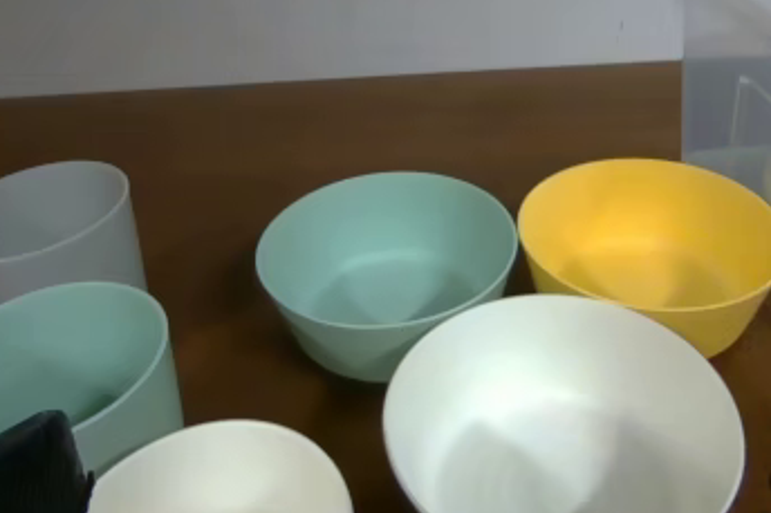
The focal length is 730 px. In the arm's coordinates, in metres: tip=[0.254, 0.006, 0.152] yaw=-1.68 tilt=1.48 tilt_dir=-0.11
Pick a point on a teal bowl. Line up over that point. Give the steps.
Teal bowl: pixel (386, 252)
Where the gripper would land: below the picture
Offset right in the picture ≈ -0.036 m
Offset up in the picture ≈ 0.255 m
Picture right, in the arm's axes = (cos(yaw), sin(yaw)) = (cos(-1.68), sin(-1.68)) = (-0.109, -0.994)
Picture up, in the arm's axes = (-sin(yaw), cos(yaw)) = (0.994, -0.109)
Move = offset right × picture right + offset up × picture up = -0.036 × (-0.109, -0.994) + 0.255 × (0.994, -0.109) = (0.257, 0.008) m
Goal = tip + move = (0.254, 0.006) + (0.257, 0.008) = (0.511, 0.014) m
Length of the move = √(0.257² + 0.008²) = 0.257 m
Already lined up (within 0.02 m)? 0.257 ≥ 0.02, so no
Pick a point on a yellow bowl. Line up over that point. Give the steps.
Yellow bowl: pixel (651, 236)
Where the gripper would land: below the picture
Offset right in the picture ≈ 0.107 m
Offset up in the picture ≈ 0.257 m
Picture right, in the arm's axes = (cos(yaw), sin(yaw)) = (cos(-1.68), sin(-1.68)) = (-0.109, -0.994)
Picture up, in the arm's axes = (-sin(yaw), cos(yaw)) = (0.994, -0.109)
Move = offset right × picture right + offset up × picture up = 0.107 × (-0.109, -0.994) + 0.257 × (0.994, -0.109) = (0.244, -0.134) m
Goal = tip + move = (0.254, 0.006) + (0.244, -0.134) = (0.498, -0.128) m
Length of the move = √(0.244² + (-0.134)²) = 0.278 m
Already lined up (within 0.02 m)? 0.278 ≥ 0.02, so no
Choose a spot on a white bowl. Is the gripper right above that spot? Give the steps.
White bowl: pixel (565, 433)
Where the gripper would land: below the picture
Offset right in the picture ≈ 0.042 m
Offset up in the picture ≈ 0.128 m
Picture right, in the arm's axes = (cos(yaw), sin(yaw)) = (cos(-1.68), sin(-1.68)) = (-0.109, -0.994)
Picture up, in the arm's axes = (-sin(yaw), cos(yaw)) = (0.994, -0.109)
Move = offset right × picture right + offset up × picture up = 0.042 × (-0.109, -0.994) + 0.128 × (0.994, -0.109) = (0.123, -0.056) m
Goal = tip + move = (0.254, 0.006) + (0.123, -0.056) = (0.377, -0.050) m
Length of the move = √(0.123² + (-0.056)²) = 0.135 m
Lined up (within 0.02 m)? 0.135 ≥ 0.02, so no
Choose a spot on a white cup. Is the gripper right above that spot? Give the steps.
White cup: pixel (59, 200)
Where the gripper would land: below the picture
Offset right in the picture ≈ -0.182 m
Offset up in the picture ≈ 0.223 m
Picture right, in the arm's axes = (cos(yaw), sin(yaw)) = (cos(-1.68), sin(-1.68)) = (-0.109, -0.994)
Picture up, in the arm's axes = (-sin(yaw), cos(yaw)) = (0.994, -0.109)
Move = offset right × picture right + offset up × picture up = -0.182 × (-0.109, -0.994) + 0.223 × (0.994, -0.109) = (0.241, 0.157) m
Goal = tip + move = (0.254, 0.006) + (0.241, 0.157) = (0.495, 0.163) m
Length of the move = √(0.241² + 0.157²) = 0.288 m
Lined up (within 0.02 m)? 0.288 ≥ 0.02, so no
